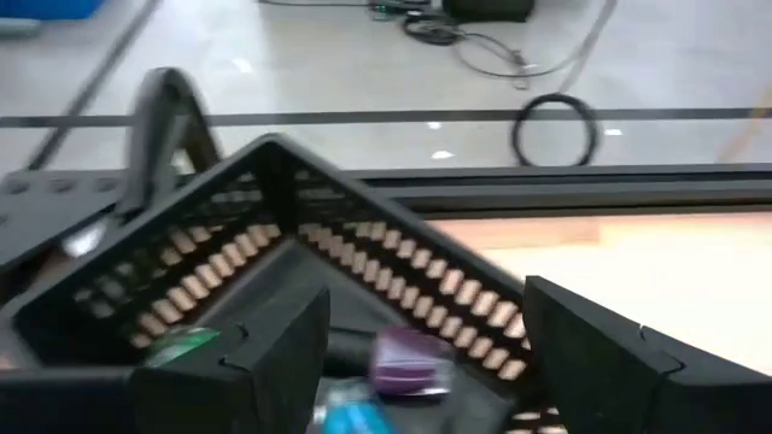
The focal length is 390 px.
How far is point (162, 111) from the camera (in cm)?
19.5
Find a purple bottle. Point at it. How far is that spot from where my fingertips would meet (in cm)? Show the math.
Where the fingertips would meet: pixel (425, 289), depth ≈ 11.0 cm
Purple bottle: pixel (410, 361), depth ≈ 14.3 cm
Forward = object depth - fingertip depth = 14.3 - 11.0 = 3.3 cm
Right of the fingertips ≈ -0.2 cm
Down from the fingertips ≈ 3.2 cm
Total distance = √(forward² + right² + down²) = √(3.3² + (-0.2)² + 3.2²) = 4.6 cm
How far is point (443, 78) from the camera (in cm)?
172.3
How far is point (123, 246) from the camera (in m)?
0.132
